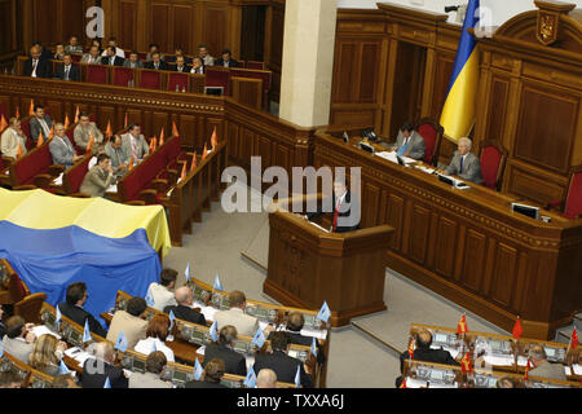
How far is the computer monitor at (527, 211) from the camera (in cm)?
864.1
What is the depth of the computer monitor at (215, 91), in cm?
1402.3
